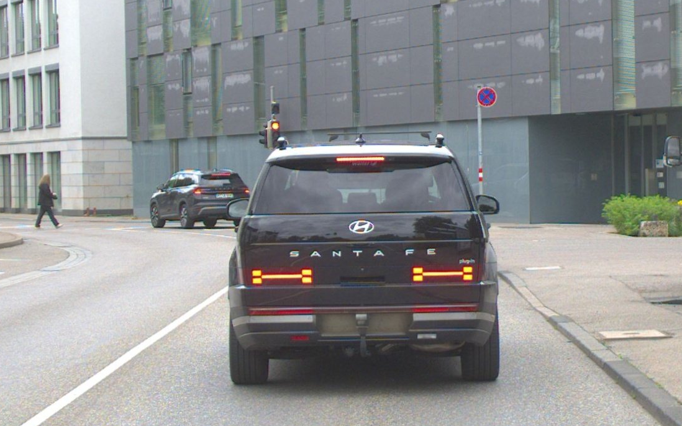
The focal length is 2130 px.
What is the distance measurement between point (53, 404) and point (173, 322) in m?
7.45

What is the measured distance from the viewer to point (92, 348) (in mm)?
18625

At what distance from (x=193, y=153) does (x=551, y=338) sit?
6173cm

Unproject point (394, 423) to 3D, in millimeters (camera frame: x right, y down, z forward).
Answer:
(324, 1258, 12780)

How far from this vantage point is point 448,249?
1387 cm

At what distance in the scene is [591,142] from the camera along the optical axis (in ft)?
180

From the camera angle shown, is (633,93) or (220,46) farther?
(220,46)

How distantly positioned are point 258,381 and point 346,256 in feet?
4.20

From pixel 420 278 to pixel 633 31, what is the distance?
123 ft

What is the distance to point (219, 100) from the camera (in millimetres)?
75904

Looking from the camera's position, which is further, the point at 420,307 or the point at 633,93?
the point at 633,93

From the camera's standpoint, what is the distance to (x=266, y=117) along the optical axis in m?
72.1

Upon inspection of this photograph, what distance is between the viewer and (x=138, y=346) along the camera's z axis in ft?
60.5

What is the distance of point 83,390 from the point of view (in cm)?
1496

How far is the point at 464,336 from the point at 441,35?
152 ft

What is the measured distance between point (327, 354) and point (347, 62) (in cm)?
5188

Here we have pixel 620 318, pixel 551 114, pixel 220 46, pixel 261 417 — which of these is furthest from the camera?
pixel 220 46

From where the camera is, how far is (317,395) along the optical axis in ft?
47.0

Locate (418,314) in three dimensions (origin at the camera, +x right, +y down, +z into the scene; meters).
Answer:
(0.50, 0.65, 13.67)

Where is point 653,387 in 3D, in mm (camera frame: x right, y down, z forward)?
(2038, 1132, 13860)

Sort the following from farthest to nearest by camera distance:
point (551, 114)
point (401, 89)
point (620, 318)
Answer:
point (401, 89), point (551, 114), point (620, 318)

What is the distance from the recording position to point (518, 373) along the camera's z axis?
47.6 ft

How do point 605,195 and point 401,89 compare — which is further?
point 401,89
